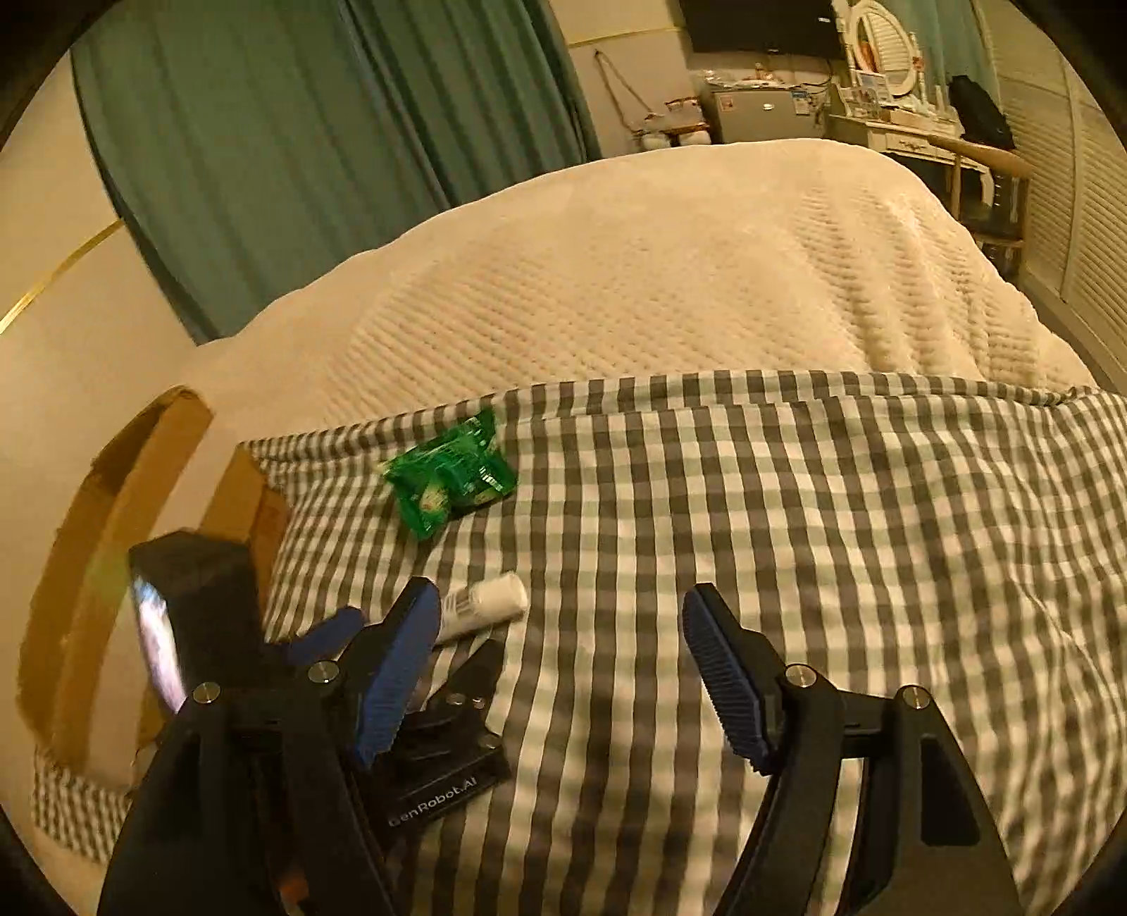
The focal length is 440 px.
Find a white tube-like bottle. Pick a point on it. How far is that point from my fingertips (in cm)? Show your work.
Where the fingertips would meet: at (567, 592), depth ≈ 12.9 cm
White tube-like bottle: at (479, 605), depth ≈ 19.5 cm
Ahead = object depth − fingertip depth = 19.5 − 12.9 = 6.6 cm
Right of the fingertips ≈ -4.1 cm
Down from the fingertips ≈ 2.6 cm
Straight-line distance = √(ahead² + right² + down²) = √(6.6² + (-4.1)² + 2.6²) = 8.2 cm
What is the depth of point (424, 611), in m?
0.099
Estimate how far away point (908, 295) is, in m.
0.222
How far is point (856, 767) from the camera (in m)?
0.104
